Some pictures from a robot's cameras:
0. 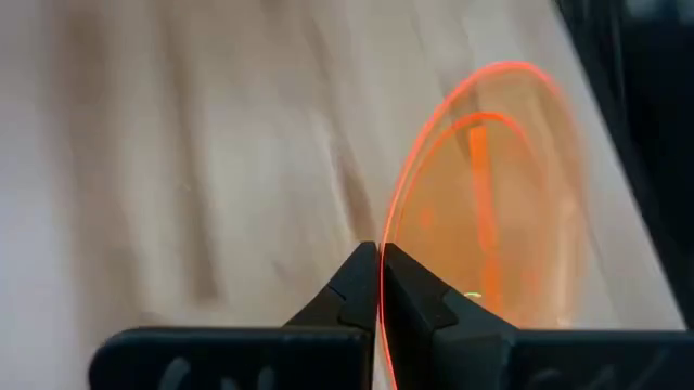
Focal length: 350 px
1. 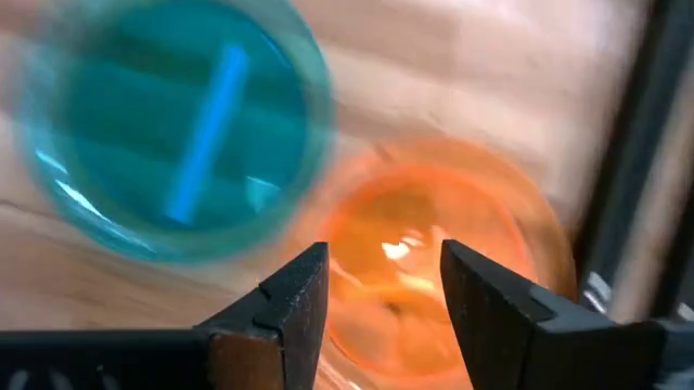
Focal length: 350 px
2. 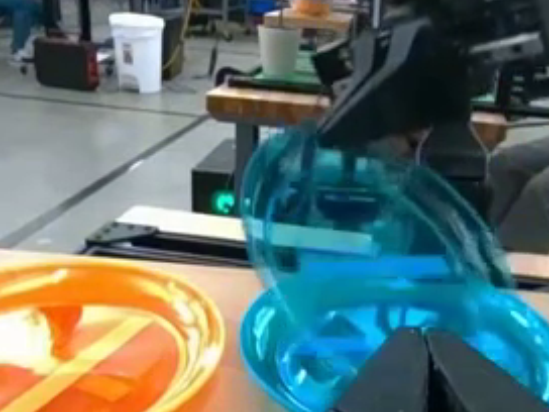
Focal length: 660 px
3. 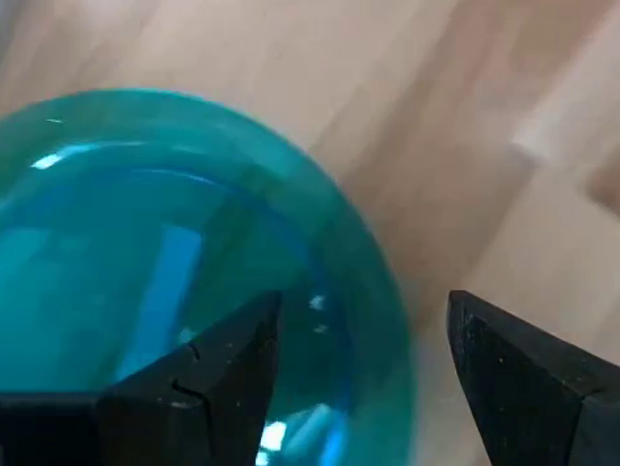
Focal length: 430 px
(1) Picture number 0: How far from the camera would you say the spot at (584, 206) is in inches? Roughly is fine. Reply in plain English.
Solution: 11 inches or so.
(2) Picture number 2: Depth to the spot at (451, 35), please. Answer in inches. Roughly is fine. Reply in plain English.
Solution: Roughly 13 inches.
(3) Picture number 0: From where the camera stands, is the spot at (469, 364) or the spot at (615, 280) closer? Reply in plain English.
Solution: Should be the spot at (469, 364).
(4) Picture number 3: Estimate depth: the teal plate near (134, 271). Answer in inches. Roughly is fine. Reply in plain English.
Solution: The teal plate near (134, 271) sits about 5 inches away.
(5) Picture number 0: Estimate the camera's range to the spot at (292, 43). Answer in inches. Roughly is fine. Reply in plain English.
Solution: The camera is 11 inches from the spot at (292, 43).
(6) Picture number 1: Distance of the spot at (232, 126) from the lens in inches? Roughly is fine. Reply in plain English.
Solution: 8 inches from the camera.
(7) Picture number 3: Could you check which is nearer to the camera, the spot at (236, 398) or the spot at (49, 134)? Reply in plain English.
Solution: That's the spot at (236, 398).
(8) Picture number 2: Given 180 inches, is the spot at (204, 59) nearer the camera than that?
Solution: no
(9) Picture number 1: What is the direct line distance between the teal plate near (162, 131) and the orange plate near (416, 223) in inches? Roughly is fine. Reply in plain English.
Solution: Roughly 6 inches.
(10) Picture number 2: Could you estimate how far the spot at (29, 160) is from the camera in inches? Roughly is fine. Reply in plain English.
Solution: Somewhere near 155 inches.
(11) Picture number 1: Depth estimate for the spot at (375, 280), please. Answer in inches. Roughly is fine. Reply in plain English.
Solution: The spot at (375, 280) sits about 8 inches away.
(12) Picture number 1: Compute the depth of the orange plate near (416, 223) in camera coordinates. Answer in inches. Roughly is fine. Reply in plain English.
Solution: Somewhere near 8 inches.
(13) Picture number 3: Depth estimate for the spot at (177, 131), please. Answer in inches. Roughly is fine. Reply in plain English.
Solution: That's 5 inches.
